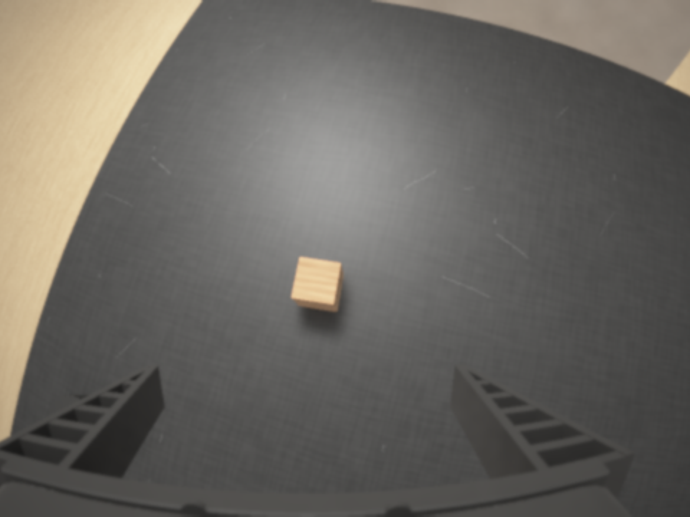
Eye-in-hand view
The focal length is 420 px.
Query: How far must the fingertips go to be at the block at pixel (318, 283) in millimetres?
Result: 134mm
Query: gap between jaw tips and the spot at pixel (158, 354) in millimetres?
Result: 195mm
Query: How far are the gripper fingertips from the spot at pixel (485, 29) in millimetres?
Result: 375mm
Query: I'm teleoperating. How do I nudge the gripper in its own frame to get to the spot at pixel (276, 201) in millimetres?
Result: 26mm to the left, 52mm up and 193mm forward
